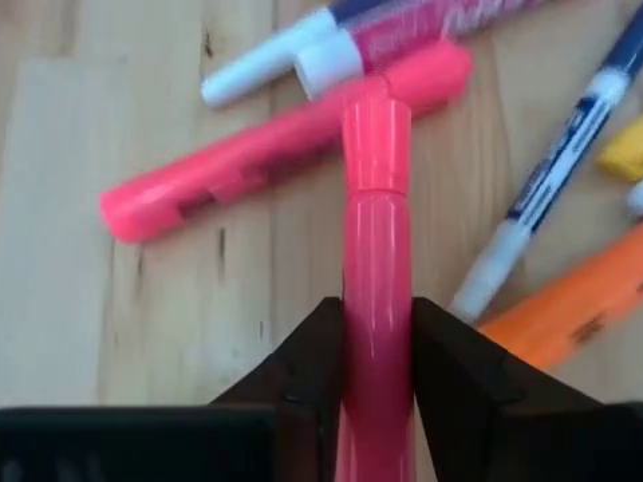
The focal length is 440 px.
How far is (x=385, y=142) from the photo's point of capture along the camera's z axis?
0.101m

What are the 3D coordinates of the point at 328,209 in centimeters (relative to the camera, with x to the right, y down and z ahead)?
(0.2, -1.0, 13.8)

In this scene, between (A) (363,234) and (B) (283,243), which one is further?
(B) (283,243)

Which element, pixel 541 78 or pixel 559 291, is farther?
pixel 541 78

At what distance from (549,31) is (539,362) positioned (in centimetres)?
11.2

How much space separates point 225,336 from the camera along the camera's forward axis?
132 mm

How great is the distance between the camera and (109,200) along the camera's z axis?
133 mm

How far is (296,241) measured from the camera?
0.449 ft

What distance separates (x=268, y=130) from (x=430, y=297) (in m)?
0.070

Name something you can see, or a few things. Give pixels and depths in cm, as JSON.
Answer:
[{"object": "orange marker", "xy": [638, 269], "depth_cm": 10.9}, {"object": "pink marker", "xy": [377, 241], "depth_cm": 9.6}, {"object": "table", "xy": [56, 308], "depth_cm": 14.0}]

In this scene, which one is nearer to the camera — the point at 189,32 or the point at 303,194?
the point at 303,194

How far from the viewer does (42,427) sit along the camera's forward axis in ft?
0.118

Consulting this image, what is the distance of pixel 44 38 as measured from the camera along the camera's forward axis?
0.169 meters

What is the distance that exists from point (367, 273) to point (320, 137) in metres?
0.054

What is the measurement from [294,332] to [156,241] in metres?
0.077

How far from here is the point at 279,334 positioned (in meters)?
0.130

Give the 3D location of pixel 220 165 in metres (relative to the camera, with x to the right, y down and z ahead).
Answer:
(-0.030, -0.023, 0.132)

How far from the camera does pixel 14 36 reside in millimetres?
171
